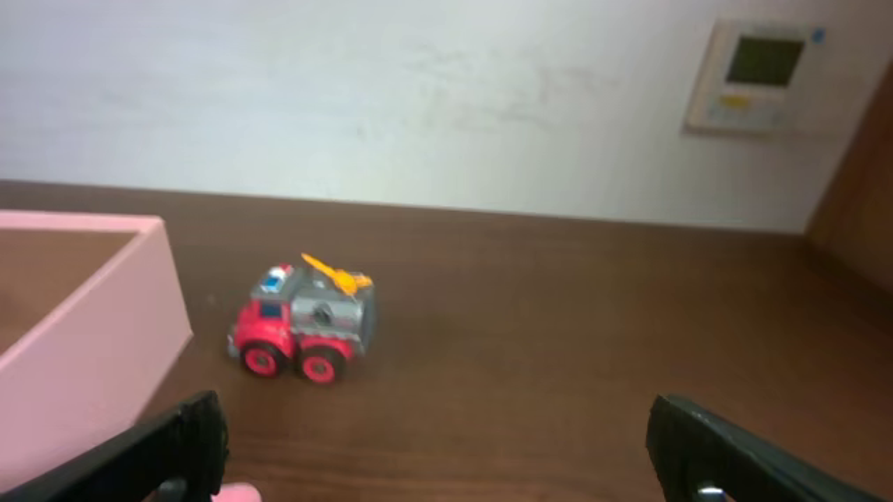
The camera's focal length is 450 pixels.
How far should the hand move laterally to line up with the truck in cm? Count right as positive.
-9.6
Approach-axis distance from fingertips to the truck, please. Measure in cm.
19.0
